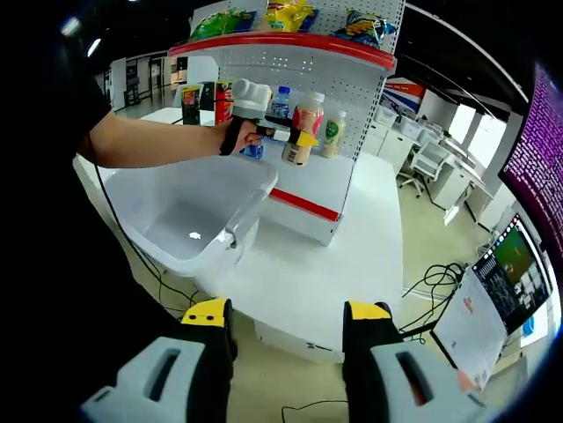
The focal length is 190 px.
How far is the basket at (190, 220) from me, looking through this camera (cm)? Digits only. 53.7
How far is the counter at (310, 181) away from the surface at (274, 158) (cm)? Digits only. 14.9
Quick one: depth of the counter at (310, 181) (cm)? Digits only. 50.7
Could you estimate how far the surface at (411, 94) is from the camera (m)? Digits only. 4.770
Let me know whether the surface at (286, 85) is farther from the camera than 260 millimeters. yes
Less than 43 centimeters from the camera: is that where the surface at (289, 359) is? no
